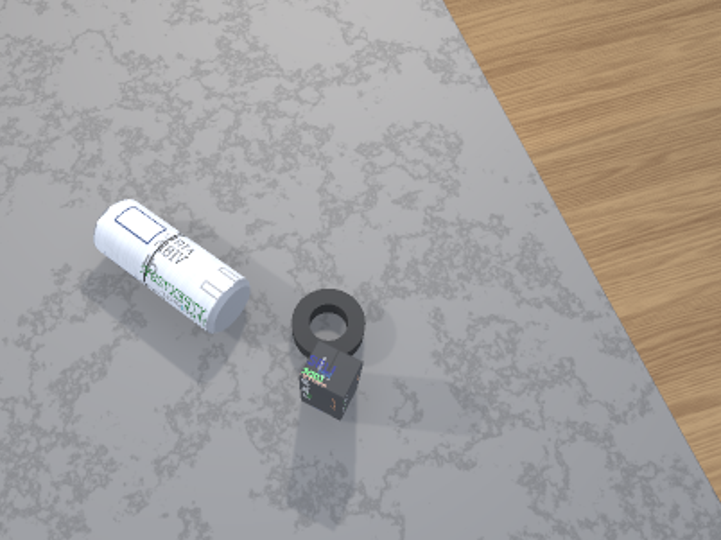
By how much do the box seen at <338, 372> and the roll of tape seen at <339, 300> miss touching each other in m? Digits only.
0.005

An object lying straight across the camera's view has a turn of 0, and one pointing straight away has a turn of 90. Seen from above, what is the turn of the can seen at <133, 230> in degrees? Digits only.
35

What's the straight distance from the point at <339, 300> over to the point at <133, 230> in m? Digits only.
0.178

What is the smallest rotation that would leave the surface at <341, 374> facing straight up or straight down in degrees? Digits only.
1

